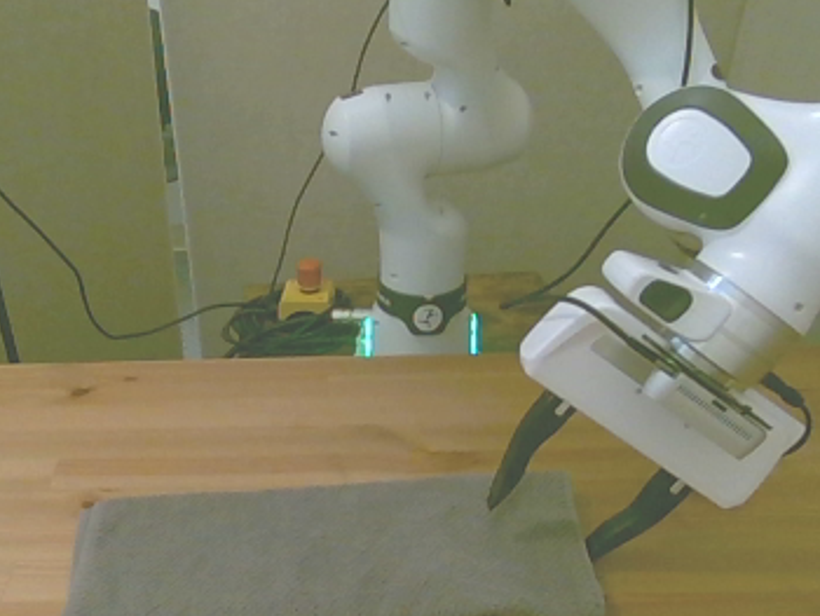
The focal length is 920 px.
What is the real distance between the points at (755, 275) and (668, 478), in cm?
15.8
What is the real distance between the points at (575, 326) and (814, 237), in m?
0.147
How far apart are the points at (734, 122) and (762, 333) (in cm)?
13.4
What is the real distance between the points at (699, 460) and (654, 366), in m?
0.079
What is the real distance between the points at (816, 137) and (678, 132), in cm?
8.0
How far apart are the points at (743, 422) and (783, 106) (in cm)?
20.7
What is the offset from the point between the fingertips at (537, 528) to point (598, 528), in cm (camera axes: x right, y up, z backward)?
4.7, 0.0, -0.3
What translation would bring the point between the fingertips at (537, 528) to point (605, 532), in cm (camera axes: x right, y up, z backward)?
4.8, -0.3, 0.9
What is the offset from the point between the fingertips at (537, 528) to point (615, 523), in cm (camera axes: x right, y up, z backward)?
5.4, 0.5, 1.3
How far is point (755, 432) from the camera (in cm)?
63.8
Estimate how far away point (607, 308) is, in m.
0.604
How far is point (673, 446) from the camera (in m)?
0.645
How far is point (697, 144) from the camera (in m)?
0.594
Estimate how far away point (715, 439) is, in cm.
64.1
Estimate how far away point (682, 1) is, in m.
0.709
